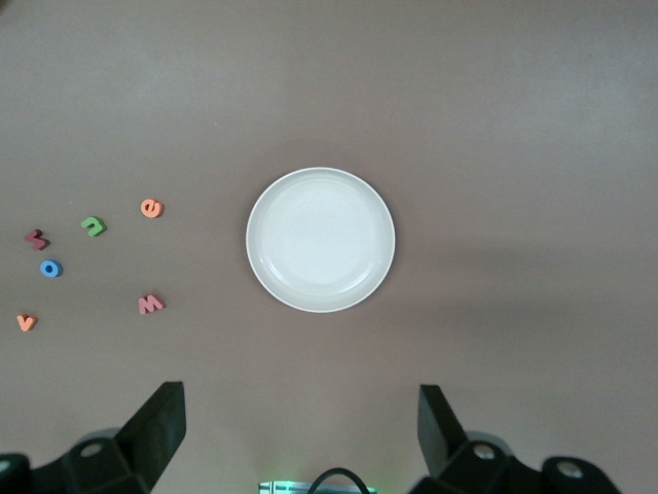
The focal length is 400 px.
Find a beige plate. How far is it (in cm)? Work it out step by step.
Location: (320, 239)
Edges: (246, 239), (395, 239)
Apparent size = 395 − 246 = 149 px
Real size ≈ 20.0 cm
Depth = focal length × real size ÷ apparent size = 400 × 20.0 ÷ 149 = 53.7 cm
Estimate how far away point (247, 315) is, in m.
0.58
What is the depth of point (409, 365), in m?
0.60
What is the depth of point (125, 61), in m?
0.50
